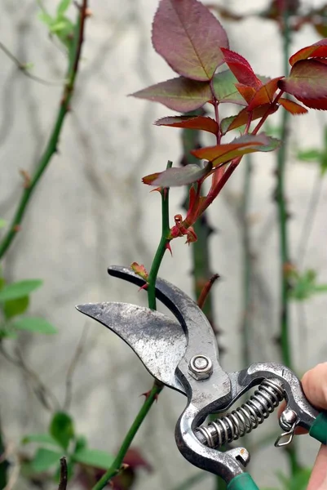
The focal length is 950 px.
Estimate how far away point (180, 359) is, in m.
0.44
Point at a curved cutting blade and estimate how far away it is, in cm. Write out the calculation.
Position in the image: (144, 336)
Opposite edges: (89, 303), (184, 390)
Size in pixels = √((184 - 89)² + (390 - 303)²) = 129 px
True size ≈ 6.0 cm
Depth = focal length × true size / size in pixels = 950 × 6.0 / 129 = 44.2 cm
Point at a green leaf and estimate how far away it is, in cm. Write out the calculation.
Position in the image: (236, 148)
Opposite edges: (192, 154), (277, 140)
Size in pixels = √((277 - 192)² + (154 - 140)²) = 86 px
True size ≈ 3.1 cm
Depth = focal length × true size / size in pixels = 950 × 3.1 / 86 = 34.2 cm
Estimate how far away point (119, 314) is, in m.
0.44
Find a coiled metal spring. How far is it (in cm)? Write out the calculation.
Position in the image: (243, 416)
Opposite edges: (204, 443), (282, 388)
Size in pixels = √((282 - 204)² + (443 - 388)²) = 95 px
True size ≈ 4.1 cm
Depth = focal length × true size / size in pixels = 950 × 4.1 / 95 = 41.0 cm
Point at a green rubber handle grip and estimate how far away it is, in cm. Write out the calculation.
Position in the image: (242, 483)
Opposite edges: (227, 484), (254, 483)
Size in pixels = √((254 - 227)² + (484 - 483)²) = 27 px
True size ≈ 1.1 cm
Depth = focal length × true size / size in pixels = 950 × 1.1 / 27 = 38.7 cm
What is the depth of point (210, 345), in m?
0.44
